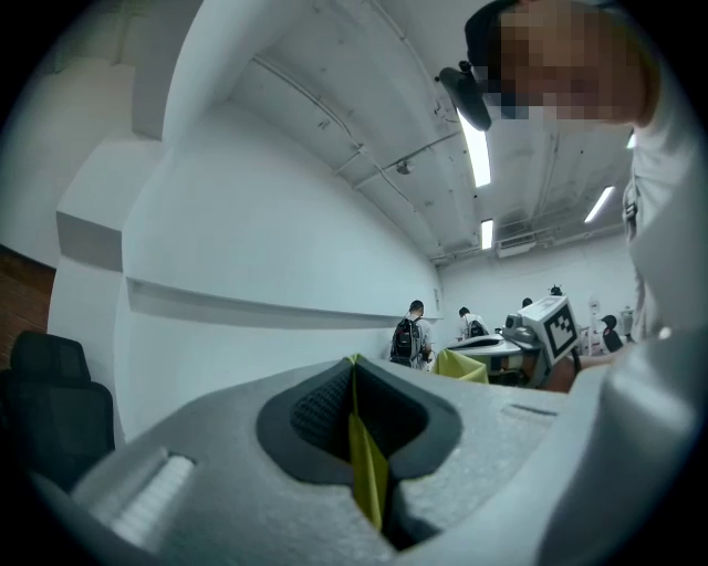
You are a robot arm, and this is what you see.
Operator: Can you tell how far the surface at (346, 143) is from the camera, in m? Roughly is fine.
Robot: 1.47 meters
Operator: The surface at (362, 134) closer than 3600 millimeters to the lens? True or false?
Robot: true
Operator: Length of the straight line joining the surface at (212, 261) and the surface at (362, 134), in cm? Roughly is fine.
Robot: 193 centimeters
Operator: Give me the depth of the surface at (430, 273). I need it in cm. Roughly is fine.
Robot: 396 centimeters
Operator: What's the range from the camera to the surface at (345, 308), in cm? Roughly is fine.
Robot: 147 centimeters
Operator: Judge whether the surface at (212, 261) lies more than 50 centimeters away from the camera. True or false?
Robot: true
